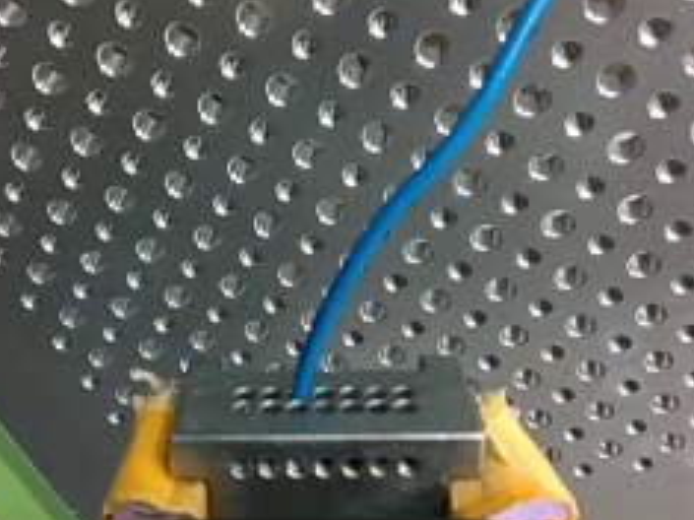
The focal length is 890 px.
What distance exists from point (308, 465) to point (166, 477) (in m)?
0.017

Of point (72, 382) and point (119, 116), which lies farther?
point (72, 382)

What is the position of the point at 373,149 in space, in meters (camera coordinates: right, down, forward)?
(0.007, -0.030, 0.244)

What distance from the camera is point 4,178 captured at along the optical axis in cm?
26.2

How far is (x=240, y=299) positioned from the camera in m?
0.284

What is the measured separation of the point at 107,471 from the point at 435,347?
15.2cm

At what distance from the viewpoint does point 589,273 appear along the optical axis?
26.3 cm

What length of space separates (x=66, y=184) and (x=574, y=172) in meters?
0.145

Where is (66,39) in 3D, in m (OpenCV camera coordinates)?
(-0.074, -0.058, 0.234)

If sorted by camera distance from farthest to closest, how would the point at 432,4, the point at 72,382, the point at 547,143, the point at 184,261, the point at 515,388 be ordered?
the point at 72,382
the point at 515,388
the point at 184,261
the point at 547,143
the point at 432,4

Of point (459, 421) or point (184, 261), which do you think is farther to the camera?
point (184, 261)

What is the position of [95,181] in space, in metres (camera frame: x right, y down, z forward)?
(-0.074, -0.023, 0.260)

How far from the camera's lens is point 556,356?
288mm

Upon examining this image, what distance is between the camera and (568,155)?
0.239 metres

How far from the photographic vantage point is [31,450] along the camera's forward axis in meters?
0.349

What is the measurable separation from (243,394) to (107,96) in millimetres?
151

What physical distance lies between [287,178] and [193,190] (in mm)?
29

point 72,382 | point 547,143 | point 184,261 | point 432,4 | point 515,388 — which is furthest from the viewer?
point 72,382

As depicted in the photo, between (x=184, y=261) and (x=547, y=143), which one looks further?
(x=184, y=261)

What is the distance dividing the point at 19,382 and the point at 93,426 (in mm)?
33

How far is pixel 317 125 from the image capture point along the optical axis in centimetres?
24.1

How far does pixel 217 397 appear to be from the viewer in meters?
0.111

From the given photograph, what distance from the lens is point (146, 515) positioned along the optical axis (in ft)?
0.338
